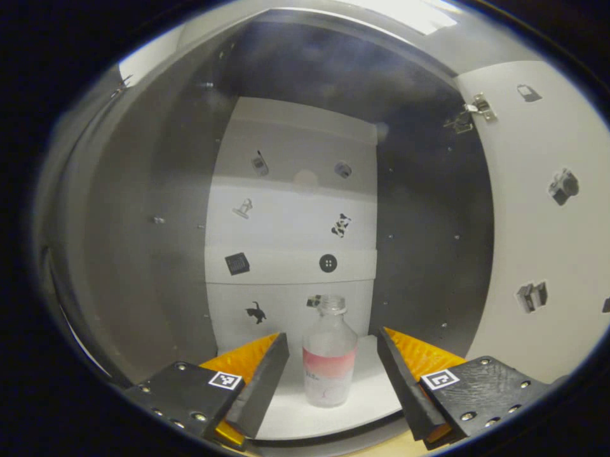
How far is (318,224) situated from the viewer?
41.4cm

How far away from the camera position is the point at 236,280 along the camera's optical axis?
35.8cm

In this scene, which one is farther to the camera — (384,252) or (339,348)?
(384,252)

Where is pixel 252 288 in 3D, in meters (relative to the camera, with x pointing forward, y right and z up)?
(0.365, -0.103, -0.129)

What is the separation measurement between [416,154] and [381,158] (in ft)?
0.41

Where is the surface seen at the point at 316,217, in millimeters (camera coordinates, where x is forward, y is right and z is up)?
(415, 24, 26)

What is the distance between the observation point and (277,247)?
0.39 m

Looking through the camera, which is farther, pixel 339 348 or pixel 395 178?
pixel 395 178

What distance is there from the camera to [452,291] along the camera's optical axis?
241mm

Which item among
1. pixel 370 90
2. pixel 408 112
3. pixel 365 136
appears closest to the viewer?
pixel 370 90

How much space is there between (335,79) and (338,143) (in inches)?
7.45

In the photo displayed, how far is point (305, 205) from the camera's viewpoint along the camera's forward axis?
41.1 cm

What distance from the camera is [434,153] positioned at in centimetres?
29.1

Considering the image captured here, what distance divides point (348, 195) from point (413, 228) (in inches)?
6.65

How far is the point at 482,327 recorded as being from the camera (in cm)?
16.5

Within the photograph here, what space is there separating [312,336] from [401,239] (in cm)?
28.7

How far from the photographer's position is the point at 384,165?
1.454 ft

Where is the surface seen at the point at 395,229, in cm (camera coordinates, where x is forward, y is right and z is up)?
(39.5, 18.9, -0.2)

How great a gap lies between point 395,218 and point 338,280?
0.19 m

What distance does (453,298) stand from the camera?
23.6 centimetres

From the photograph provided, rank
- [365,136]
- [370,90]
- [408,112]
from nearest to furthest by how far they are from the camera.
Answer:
[370,90]
[408,112]
[365,136]

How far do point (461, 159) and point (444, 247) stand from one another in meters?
0.17
